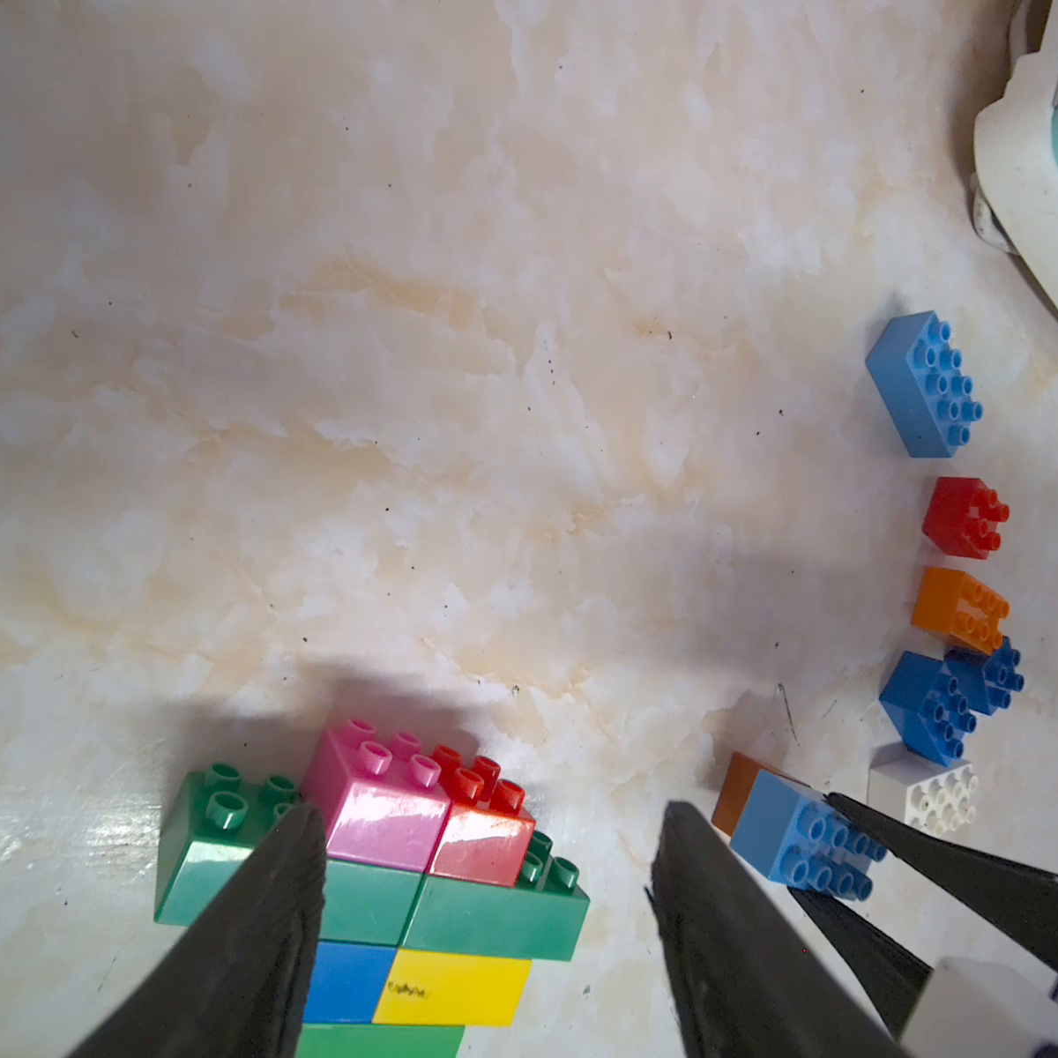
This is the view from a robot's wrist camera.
Tell me the distance between the orange brick at pixel column 962, row 611 and the pink brick at pixel column 374, row 787.
Answer:
Looks like 323 millimetres.
Can you tell me which is farther away, the blue brick at pixel column 914, row 365 or the long green brick at pixel column 468, row 916?
Answer:
The blue brick is farther.
Does the orange brick at pixel column 962, row 611 fit in 70 millimetres of space side to side?
Answer:
Yes
please estimate depth for the orange brick at pixel column 962, row 611
Answer:
Estimated at 311 millimetres.
Give an estimate of the overall length of the blue brick at pixel column 914, row 365.
Answer:
Roughly 70 millimetres at its longest.
